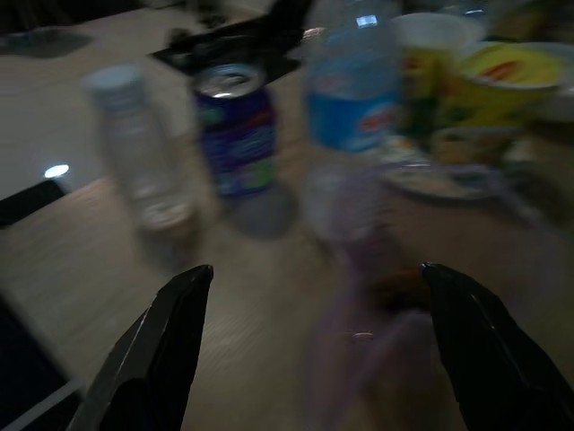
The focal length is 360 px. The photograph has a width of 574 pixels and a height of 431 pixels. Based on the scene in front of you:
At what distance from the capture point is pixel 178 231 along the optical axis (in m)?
0.330

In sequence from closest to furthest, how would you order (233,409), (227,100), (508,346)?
(508,346)
(233,409)
(227,100)

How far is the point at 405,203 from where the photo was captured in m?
0.359

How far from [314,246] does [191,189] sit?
0.145m

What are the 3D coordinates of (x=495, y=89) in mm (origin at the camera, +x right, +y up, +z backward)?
(176, 102, -306)

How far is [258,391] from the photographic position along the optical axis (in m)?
0.222

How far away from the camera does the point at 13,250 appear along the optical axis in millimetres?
306

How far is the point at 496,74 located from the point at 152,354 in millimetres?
376

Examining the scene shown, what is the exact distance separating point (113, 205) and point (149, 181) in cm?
6.4

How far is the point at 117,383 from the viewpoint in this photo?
6.3 cm

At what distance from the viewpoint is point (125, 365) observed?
67 mm

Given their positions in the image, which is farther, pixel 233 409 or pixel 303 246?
pixel 303 246

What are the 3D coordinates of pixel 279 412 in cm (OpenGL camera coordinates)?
(-0.5, -11.9, -21.2)

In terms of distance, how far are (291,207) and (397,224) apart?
0.102 metres

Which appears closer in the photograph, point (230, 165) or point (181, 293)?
point (181, 293)

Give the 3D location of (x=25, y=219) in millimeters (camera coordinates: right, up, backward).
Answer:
(-242, -9, -333)

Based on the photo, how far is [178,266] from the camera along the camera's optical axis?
0.299m

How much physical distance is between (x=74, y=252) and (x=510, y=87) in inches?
15.44

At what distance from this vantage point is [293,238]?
0.324 meters

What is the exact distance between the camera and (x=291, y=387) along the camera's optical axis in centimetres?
22.4

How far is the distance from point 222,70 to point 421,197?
226 millimetres

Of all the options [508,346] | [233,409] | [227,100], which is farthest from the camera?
[227,100]

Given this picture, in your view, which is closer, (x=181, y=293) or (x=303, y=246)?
(x=181, y=293)
